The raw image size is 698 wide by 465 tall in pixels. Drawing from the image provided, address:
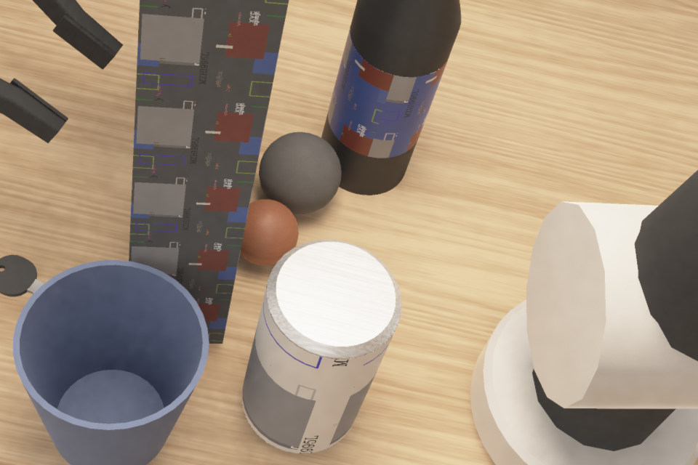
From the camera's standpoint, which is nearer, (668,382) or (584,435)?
(668,382)

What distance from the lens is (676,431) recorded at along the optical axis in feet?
2.045

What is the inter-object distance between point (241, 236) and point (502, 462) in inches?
7.88

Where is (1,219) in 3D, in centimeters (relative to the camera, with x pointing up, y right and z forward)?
(0.8, -20.6, 66.0)

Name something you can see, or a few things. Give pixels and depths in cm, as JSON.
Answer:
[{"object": "key", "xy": [17, 276], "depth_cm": 63.7}, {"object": "ball", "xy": [300, 172], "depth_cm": 66.2}]

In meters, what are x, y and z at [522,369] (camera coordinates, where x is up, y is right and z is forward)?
(-0.078, 0.098, 0.627)

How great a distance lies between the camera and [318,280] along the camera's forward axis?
53.2cm

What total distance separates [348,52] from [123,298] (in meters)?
0.194

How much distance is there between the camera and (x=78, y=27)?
1.974ft

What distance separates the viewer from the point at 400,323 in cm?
67.0

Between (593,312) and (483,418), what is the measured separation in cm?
13.9

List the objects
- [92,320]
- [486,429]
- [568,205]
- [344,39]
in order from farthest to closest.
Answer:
[344,39], [486,429], [92,320], [568,205]

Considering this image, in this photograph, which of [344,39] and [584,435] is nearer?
[584,435]

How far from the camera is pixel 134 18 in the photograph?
2.521ft

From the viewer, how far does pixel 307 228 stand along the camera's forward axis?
0.697 metres

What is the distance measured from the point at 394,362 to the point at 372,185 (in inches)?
4.78

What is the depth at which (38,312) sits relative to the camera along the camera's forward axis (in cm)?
53.9

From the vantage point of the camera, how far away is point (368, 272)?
1.770 feet
